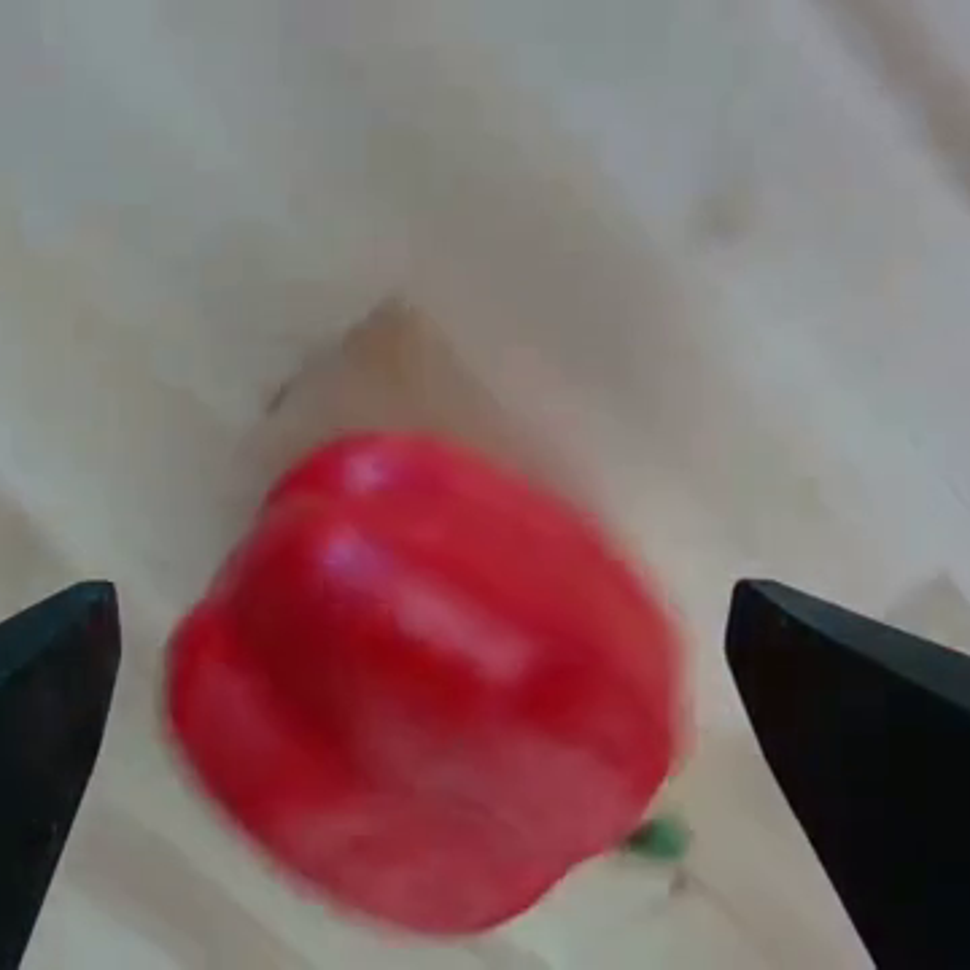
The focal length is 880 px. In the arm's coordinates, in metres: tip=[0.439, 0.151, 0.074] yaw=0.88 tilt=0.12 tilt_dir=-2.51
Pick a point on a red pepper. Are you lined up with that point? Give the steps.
Red pepper: pixel (424, 650)
Going straight down, the gripper lands at: (455, 475)
Gap right in the picture ≈ -0.004 m
Gap up in the picture ≈ -0.017 m
Picture right, in the arm's axes = (cos(yaw), sin(yaw)) = (cos(0.88), sin(0.88)) = (0.637, 0.771)
Picture up, in the arm's axes = (-sin(yaw), cos(yaw)) = (-0.771, 0.637)
Move = gap right · picture right + gap up · picture up = -0.004 · (0.637, 0.771) + (-0.017) · (-0.771, 0.637) = (0.011, -0.014) m
New position = tip + move = (0.439, 0.151) + (0.011, -0.014) = (0.450, 0.137) m
Length of the move = √(0.011² + (-0.014)²) = 0.018 m
Lined up (within 0.02 m)? 0.018 < 0.02, so yes
